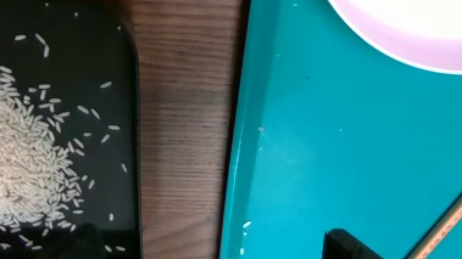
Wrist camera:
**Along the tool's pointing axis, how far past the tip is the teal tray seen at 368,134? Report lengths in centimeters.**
around 12.8 cm

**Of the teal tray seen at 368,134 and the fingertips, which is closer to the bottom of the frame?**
the fingertips

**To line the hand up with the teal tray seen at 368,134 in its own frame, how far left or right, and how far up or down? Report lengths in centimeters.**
right: 9.0 cm, then down: 4.5 cm

